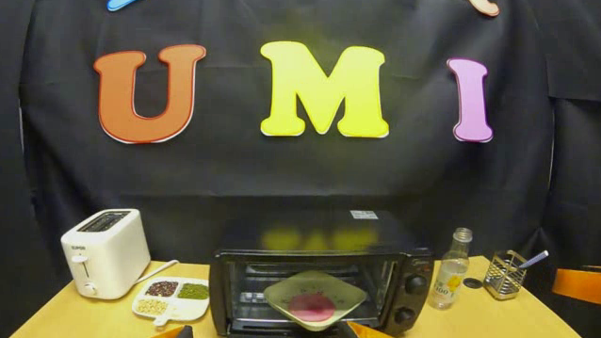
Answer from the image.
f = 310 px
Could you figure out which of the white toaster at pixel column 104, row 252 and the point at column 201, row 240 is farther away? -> Looks like the point at column 201, row 240.
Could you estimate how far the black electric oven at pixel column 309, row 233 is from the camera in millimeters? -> Its depth is about 475 millimeters.
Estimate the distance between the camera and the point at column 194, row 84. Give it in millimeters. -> 733 millimeters, roughly.
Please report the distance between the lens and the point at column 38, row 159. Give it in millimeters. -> About 623 millimeters.
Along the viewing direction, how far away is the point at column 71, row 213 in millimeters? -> The camera is 690 millimeters from the point at column 71, row 213.
